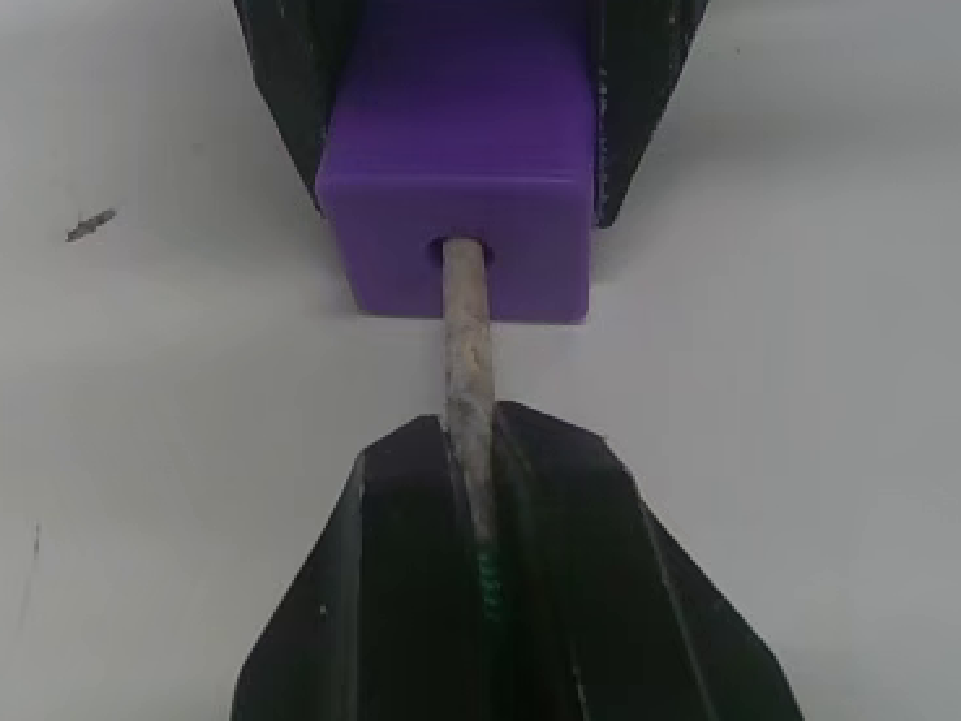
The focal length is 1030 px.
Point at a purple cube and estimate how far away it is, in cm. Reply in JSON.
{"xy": [462, 147], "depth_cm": 10.4}
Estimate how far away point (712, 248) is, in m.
0.122
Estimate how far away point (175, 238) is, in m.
0.137
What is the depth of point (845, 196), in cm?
12.2
